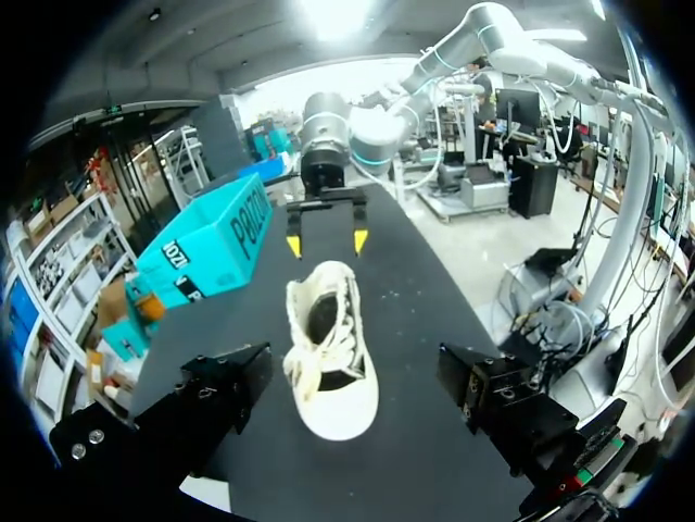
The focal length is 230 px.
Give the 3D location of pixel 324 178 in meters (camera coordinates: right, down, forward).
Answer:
(-0.046, -0.137, 0.334)

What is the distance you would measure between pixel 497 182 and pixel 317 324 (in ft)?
6.882

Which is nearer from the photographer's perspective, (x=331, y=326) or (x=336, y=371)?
(x=336, y=371)

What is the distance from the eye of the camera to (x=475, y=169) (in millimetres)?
1671

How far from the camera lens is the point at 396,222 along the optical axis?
1.784ft

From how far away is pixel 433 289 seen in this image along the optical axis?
35.7 centimetres

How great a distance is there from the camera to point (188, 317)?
0.418 meters

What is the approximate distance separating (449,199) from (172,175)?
13.410ft

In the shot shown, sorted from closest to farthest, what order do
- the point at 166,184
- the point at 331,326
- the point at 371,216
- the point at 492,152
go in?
the point at 331,326 < the point at 371,216 < the point at 492,152 < the point at 166,184

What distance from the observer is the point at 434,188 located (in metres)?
2.232

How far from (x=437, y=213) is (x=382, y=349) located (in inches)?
72.00

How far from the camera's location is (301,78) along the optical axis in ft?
12.199

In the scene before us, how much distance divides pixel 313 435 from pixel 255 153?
2073 mm

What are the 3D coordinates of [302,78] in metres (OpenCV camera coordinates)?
(-1.146, -4.179, 3.718)

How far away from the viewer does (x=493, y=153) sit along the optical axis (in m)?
1.881

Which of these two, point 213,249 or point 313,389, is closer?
point 313,389

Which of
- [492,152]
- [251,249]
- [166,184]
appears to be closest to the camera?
[251,249]

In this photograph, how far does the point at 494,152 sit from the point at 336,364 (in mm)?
2579

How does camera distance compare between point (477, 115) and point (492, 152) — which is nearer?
point (477, 115)

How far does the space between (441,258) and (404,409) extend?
1409 millimetres

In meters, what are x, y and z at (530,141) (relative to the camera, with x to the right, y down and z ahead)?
(1.616, -1.153, 1.398)

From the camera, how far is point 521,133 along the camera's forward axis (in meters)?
1.495

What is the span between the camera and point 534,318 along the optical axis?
75.9 cm
